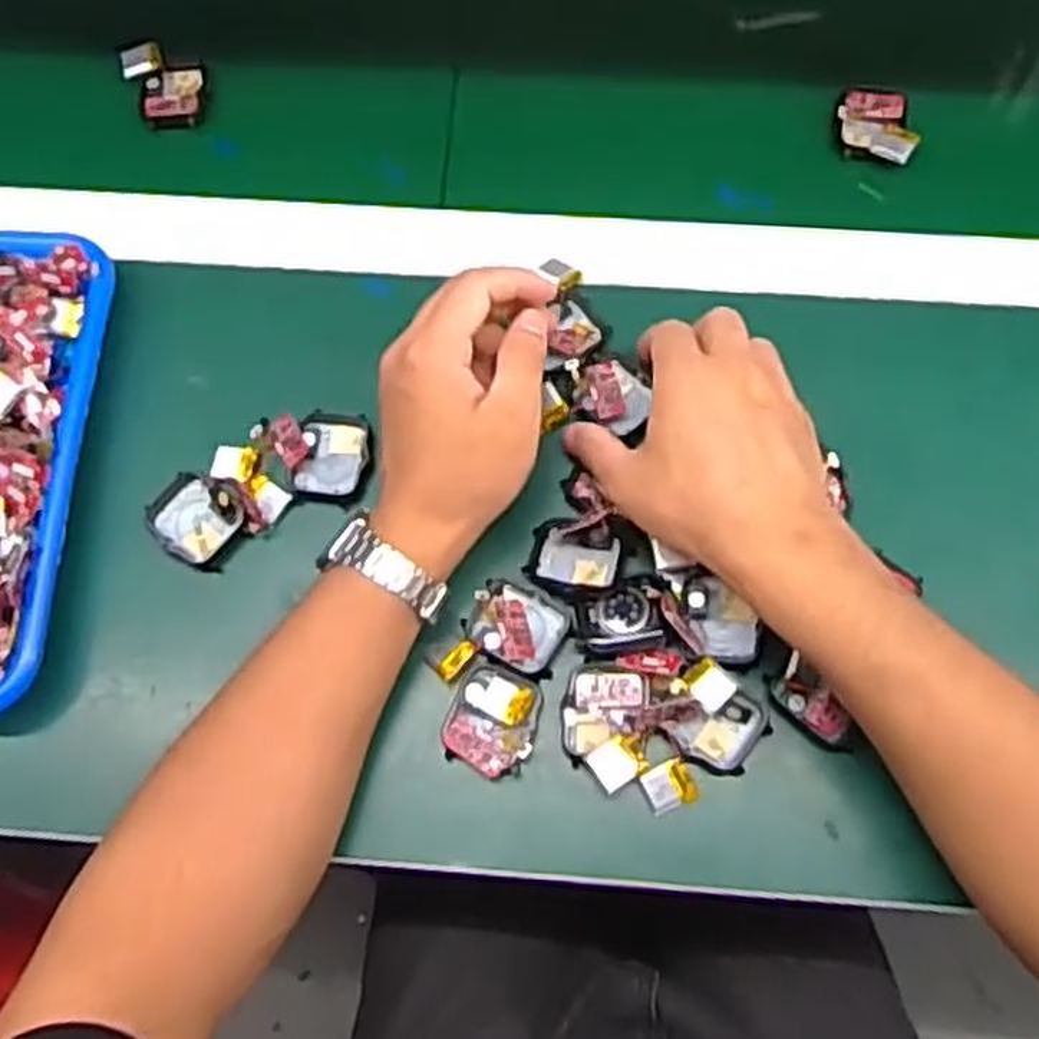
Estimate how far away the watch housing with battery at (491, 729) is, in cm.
47.9
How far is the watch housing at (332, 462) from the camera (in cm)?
52.4
